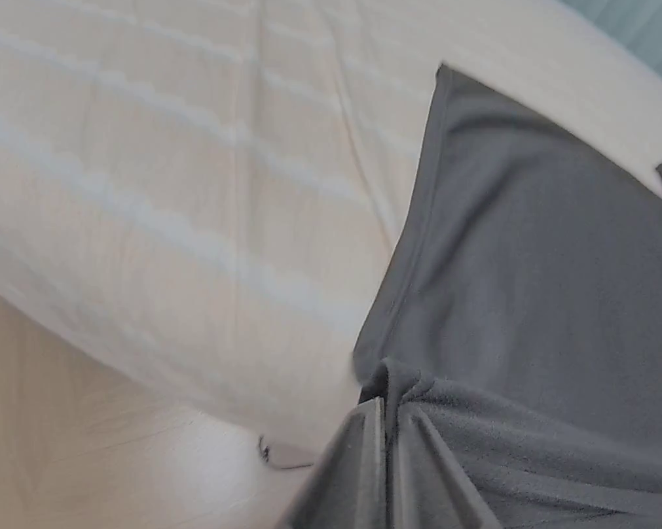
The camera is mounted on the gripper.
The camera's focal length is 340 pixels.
So how far away from us is the point at column 562, row 235 in this picture? Answer in centimeters. Roughly is fine. Say it as you would aloud.
Twenty-four centimetres.

So how far away from us is the point at column 172, row 311 in this picture? Answer in centimeters. Roughly is fine. Say it as you would aloud.
Eighteen centimetres.

So how far away from us is the point at column 198, row 291 in this picture? Answer in centimeters. Roughly is fine. Say it as you would aloud.
Eighteen centimetres.

So how far away from us is the point at column 513, row 121 in this picture? Answer in centimeters. Roughly is fine. Say it as you would aloud.
Twenty-nine centimetres.

So how far away from us is the point at column 575, row 508 in this picture? Answer in centimeters. Roughly is fine. Say it as you would aloud.
Fifteen centimetres.

